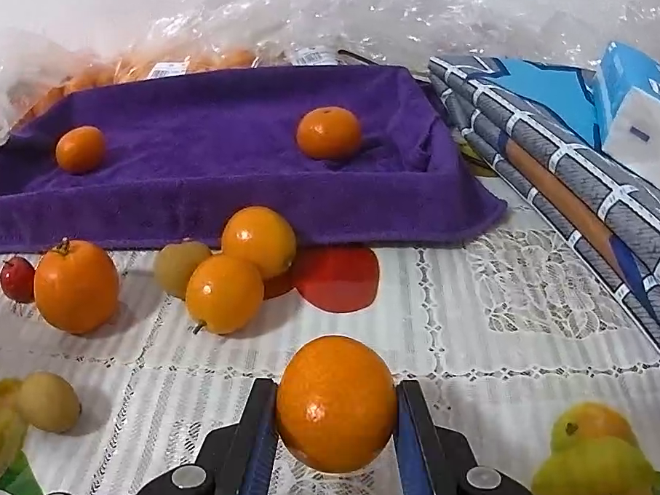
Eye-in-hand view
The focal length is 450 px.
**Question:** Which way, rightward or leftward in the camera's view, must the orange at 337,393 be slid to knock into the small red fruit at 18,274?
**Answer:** Leftward

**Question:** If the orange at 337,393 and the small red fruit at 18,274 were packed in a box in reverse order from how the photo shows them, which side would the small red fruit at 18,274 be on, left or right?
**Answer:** Right

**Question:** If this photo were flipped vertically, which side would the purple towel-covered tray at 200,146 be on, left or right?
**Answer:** Left

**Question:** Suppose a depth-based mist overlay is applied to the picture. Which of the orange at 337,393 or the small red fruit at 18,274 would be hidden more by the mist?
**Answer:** The small red fruit

